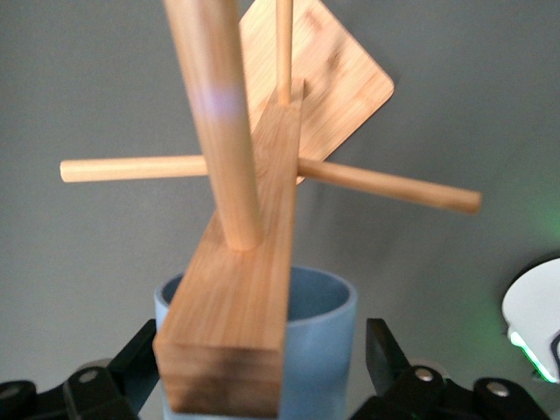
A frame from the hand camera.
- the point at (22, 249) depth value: 50.3 cm
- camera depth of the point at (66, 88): 38.1 cm
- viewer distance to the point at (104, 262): 50.6 cm
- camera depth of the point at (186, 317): 7.2 cm
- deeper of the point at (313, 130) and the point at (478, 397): the point at (313, 130)
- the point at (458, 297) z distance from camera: 49.4 cm
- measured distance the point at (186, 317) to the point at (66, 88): 41.5 cm
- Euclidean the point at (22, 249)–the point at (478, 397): 60.4 cm
